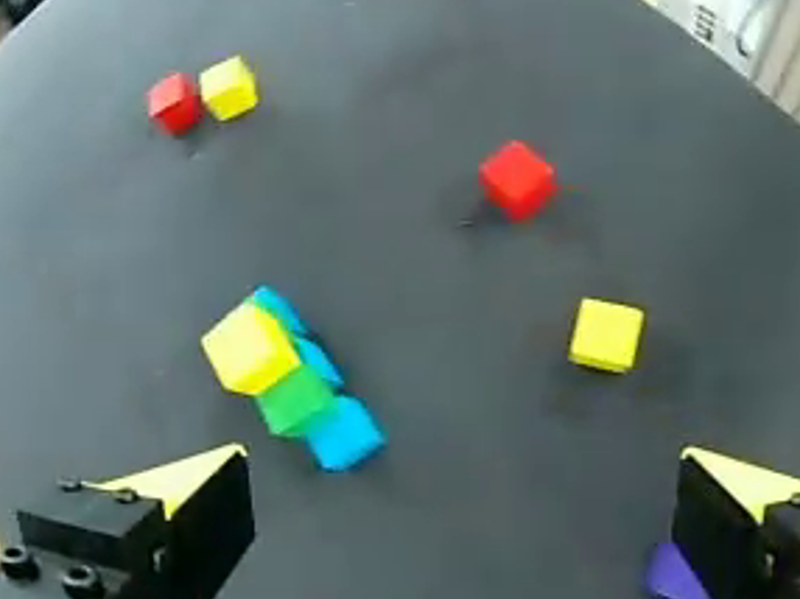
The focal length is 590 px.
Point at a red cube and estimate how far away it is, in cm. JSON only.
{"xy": [518, 180], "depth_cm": 33.7}
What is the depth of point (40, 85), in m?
0.51
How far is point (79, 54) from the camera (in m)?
0.51
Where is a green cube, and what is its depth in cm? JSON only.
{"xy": [300, 396], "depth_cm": 28.1}
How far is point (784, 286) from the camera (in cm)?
31.8
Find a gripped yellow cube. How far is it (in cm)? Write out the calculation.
Pixel: (250, 348)
Edge pixels: (222, 319), (274, 382)
Size in the image = sqrt((274 - 222)^2 + (382 - 319)^2) = 82 px
True size ≈ 4.0 cm
Depth = focal length * true size / size in the image = 590 * 4.0 / 82 = 28.8 cm
